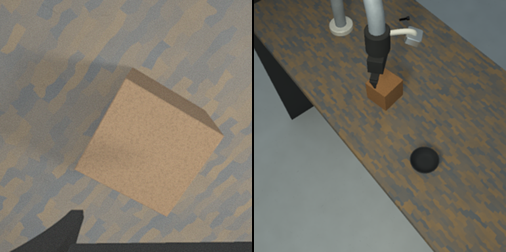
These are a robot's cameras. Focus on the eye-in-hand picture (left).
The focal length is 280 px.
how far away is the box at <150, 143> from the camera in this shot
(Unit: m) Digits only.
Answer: 0.207
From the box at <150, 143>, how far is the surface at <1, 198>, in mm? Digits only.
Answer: 212
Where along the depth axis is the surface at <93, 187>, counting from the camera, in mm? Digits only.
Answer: 315
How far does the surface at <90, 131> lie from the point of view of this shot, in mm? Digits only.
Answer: 295
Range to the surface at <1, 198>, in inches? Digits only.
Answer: 12.9
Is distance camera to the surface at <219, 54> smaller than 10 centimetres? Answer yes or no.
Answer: No
